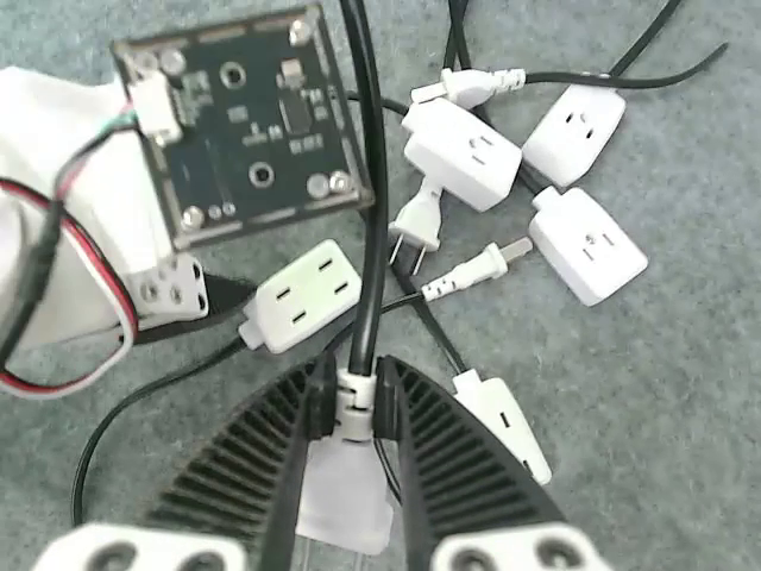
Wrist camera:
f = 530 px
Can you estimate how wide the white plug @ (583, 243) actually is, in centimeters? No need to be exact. 3 centimeters
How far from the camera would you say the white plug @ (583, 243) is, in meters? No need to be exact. 0.24 meters
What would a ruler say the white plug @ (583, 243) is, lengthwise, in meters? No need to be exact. 0.06 meters
